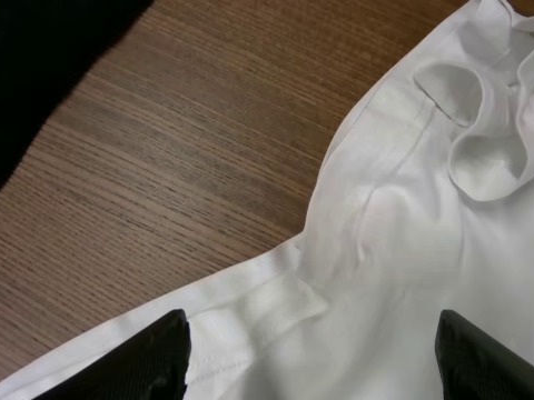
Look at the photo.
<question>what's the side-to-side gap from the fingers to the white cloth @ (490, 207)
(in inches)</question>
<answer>2.9 in to the right.</answer>
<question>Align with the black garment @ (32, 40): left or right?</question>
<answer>Left.</answer>
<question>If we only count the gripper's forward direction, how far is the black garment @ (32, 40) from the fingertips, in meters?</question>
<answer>0.108 m.</answer>
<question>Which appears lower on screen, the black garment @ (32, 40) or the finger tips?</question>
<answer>The finger tips.</answer>
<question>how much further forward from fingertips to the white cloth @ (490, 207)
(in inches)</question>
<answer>2.6 in.</answer>
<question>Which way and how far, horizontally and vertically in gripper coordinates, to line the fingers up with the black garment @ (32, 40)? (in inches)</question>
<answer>5.1 in to the left / 2.6 in up.</answer>
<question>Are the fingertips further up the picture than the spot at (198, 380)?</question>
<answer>Yes.</answer>
